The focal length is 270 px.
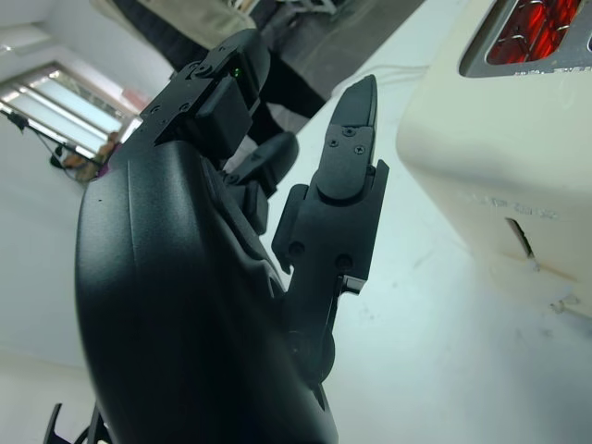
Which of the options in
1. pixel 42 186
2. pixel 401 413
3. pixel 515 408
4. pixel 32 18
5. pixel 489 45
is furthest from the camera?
pixel 32 18

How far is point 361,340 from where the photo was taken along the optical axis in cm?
24.8

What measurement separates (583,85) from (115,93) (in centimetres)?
420.2

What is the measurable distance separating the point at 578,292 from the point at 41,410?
6.100ft

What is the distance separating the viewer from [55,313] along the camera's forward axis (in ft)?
5.148

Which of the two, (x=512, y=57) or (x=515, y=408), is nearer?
(x=512, y=57)

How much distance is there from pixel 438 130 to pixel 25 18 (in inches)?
170.81

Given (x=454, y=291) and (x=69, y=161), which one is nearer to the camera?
(x=454, y=291)

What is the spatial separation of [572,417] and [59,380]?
1.911 m

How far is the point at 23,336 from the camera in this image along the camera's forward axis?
1392 mm

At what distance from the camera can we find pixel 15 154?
201.6 cm

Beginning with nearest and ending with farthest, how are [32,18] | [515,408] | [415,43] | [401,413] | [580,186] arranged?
1. [580,186]
2. [515,408]
3. [401,413]
4. [415,43]
5. [32,18]

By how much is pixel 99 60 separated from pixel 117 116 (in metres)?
0.640

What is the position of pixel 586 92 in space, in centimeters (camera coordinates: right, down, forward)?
(9.8, -4.0, 8.7)

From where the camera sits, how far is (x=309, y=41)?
2.665 meters

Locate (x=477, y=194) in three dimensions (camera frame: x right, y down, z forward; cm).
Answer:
(7.6, -0.8, 11.0)

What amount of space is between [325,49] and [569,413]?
2.684 m

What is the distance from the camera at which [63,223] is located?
76.25 inches

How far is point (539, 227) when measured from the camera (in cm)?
10.2

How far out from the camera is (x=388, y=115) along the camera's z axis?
0.364 m

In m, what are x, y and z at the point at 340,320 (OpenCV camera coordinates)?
(0.051, 0.104, 0.270)

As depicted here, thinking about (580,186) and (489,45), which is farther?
(489,45)

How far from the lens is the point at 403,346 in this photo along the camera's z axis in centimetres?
22.3
